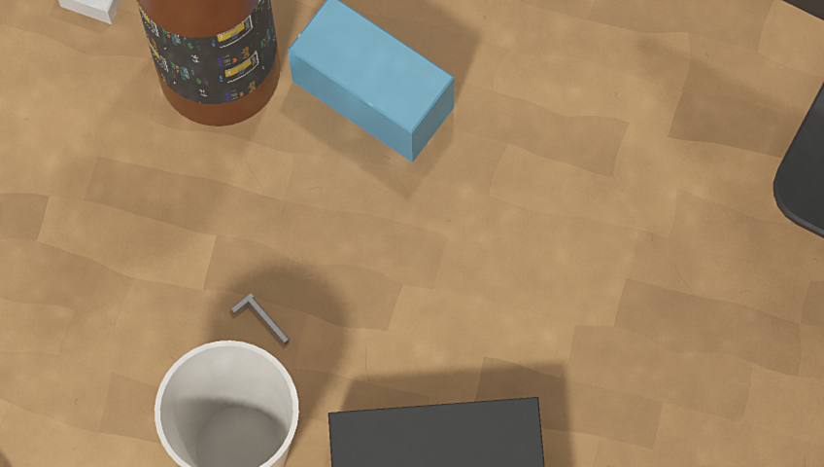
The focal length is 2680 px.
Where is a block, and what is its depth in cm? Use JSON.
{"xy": [371, 78], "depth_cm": 160.5}
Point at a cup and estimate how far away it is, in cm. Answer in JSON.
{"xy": [226, 408], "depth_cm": 159.9}
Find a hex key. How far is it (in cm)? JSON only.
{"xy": [261, 315], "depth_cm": 161.6}
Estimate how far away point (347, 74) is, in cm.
160.6
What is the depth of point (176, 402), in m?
1.533
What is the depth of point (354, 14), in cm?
161.8
